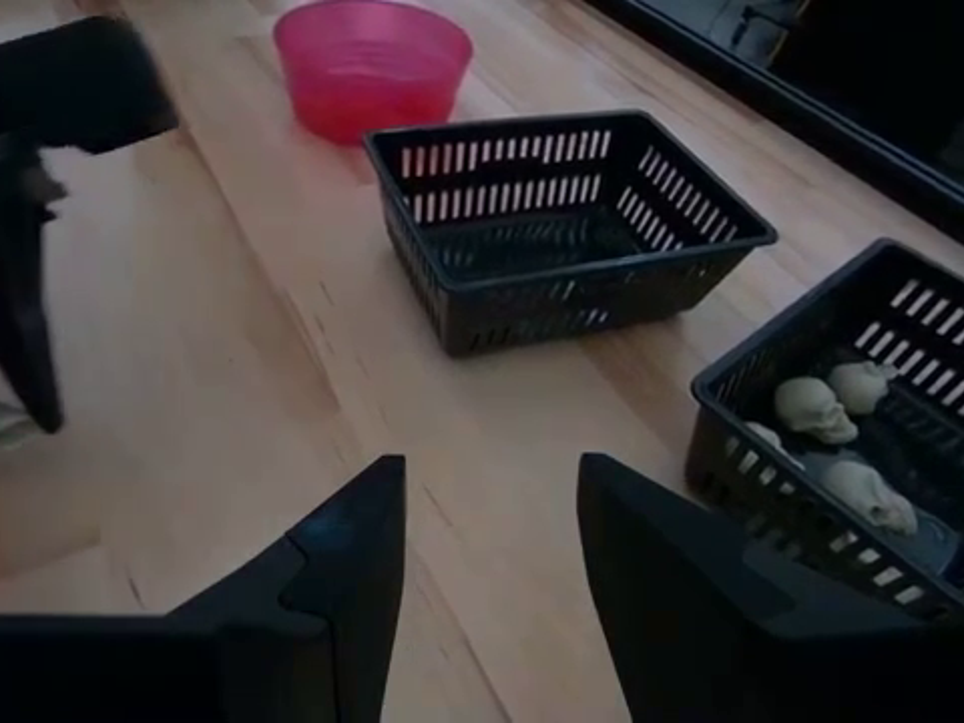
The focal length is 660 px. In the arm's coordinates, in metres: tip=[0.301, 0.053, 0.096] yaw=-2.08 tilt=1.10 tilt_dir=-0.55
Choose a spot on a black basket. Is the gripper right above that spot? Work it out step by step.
Black basket: pixel (571, 231)
Going straight down, the gripper lands at: (429, 683)
Offset right in the image: about 0.074 m
Offset up in the image: about 0.226 m
Image right, in the arm's axes = (cos(yaw), sin(yaw)) = (cos(-2.08), sin(-2.08)) = (-0.487, -0.873)
Image up, in the arm's axes = (-sin(yaw), cos(yaw)) = (0.873, -0.487)
Move = offset right * image right + offset up * image up = 0.074 * (-0.487, -0.873) + 0.226 * (0.873, -0.487) = (0.161, -0.175) m
New position = tip + move = (0.301, 0.053) + (0.161, -0.175) = (0.462, -0.122) m
Distance to move = sqrt(0.161^2 + (-0.175)^2) = 0.238 m
Lined up (within 0.02 m)? 0.238 >= 0.02, so no
